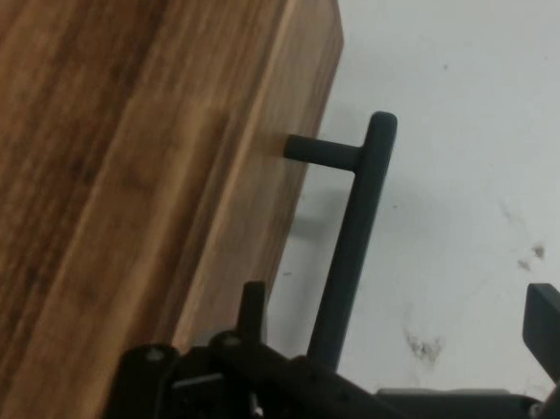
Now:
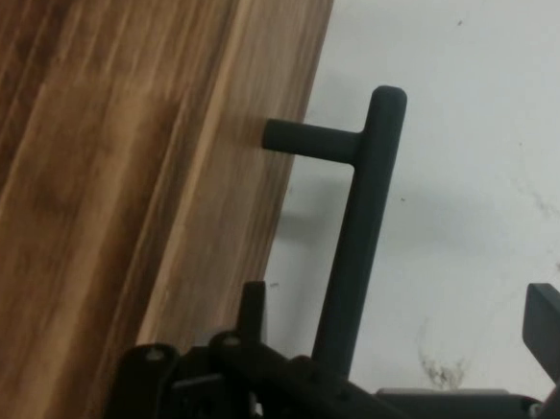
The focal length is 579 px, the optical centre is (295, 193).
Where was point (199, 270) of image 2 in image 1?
[235, 243]
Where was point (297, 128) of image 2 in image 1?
[311, 142]
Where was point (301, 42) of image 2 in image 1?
[316, 77]
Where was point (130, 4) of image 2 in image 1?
[195, 44]
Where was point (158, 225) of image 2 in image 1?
[211, 202]
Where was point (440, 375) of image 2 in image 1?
[421, 349]
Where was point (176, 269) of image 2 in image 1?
[221, 236]
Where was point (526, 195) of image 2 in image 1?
[495, 205]
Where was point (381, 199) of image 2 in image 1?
[375, 198]
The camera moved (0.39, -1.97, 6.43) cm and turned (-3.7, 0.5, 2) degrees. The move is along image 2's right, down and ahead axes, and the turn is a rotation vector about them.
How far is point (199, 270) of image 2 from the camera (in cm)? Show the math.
Same point in image 1: (235, 243)
Lens distortion: small
With the camera's turn undone = (235, 243) rotated by (3.7, -0.5, -2) degrees = (231, 208)
Disparity in y = 208 - 270 = -62 px
Pixels from centre = 208 - 193 = 15 px
Depth = (focal length × move down - pixels from centre × move ahead) / disparity = (579 × (-1.97) - 15 × 6.43) / (-62) = (-1140.63 - 96.45) / (-62) = -1237.08 / (-62) = 20.0 cm
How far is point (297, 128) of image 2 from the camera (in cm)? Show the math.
Same point in image 1: (311, 142)
Lens distortion: small
With the camera's turn undone = (311, 142) rotated by (3.7, -0.5, -2) degrees = (304, 104)
Disparity in y = 104 - 128 = -24 px
Pixels from centre = 104 - 193 = -89 px
Depth = (focal length × move down - pixels from centre × move ahead) / disparity = (579 × (-1.97) - (-89) × 6.43) / (-24) = (-1140.63 - (-572.27)) / (-24) = -568.36 / (-24) = 23.7 cm
